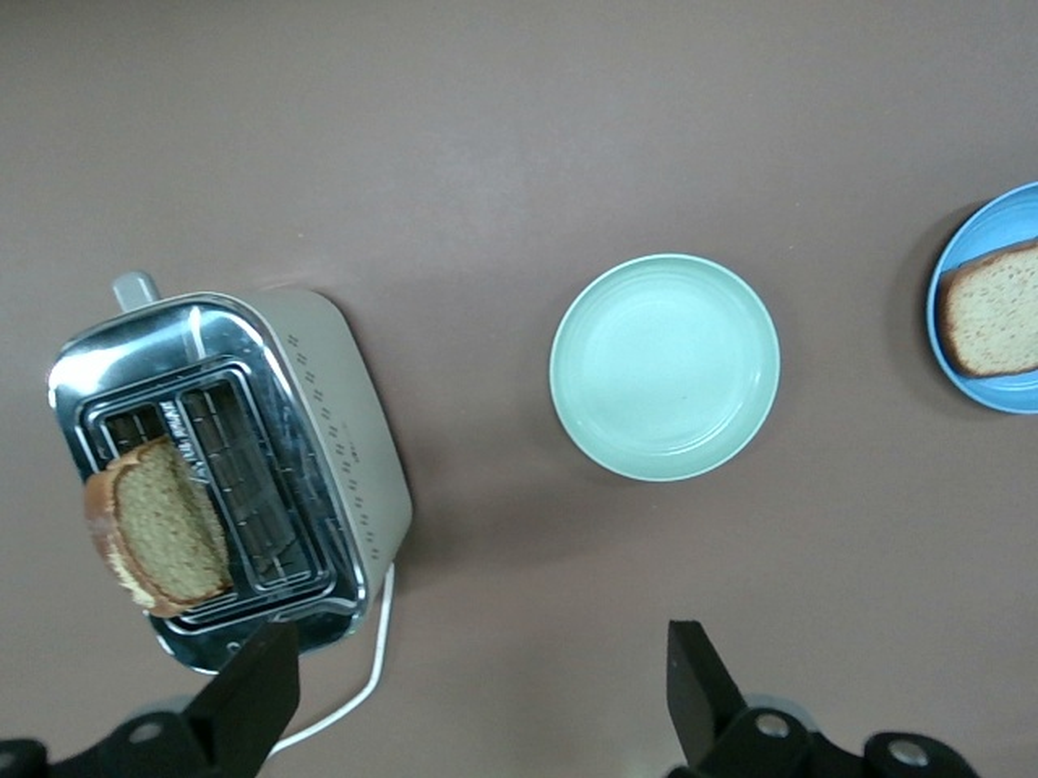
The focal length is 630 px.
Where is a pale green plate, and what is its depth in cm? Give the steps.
Location: (665, 367)
Edges: (582, 450), (747, 285)
Span in the image = √((747 - 582)² + (450 - 285)²) = 233 px
Real span ≈ 19.9 cm
Depth = focal length × real span / span in the image = 630 × 19.9 / 233 = 53.8 cm
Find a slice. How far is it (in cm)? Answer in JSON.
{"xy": [998, 308], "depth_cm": 53.1}
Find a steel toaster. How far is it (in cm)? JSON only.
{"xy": [341, 454], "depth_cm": 42.8}
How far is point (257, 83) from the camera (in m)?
0.521
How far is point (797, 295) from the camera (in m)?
0.553
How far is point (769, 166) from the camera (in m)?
0.533
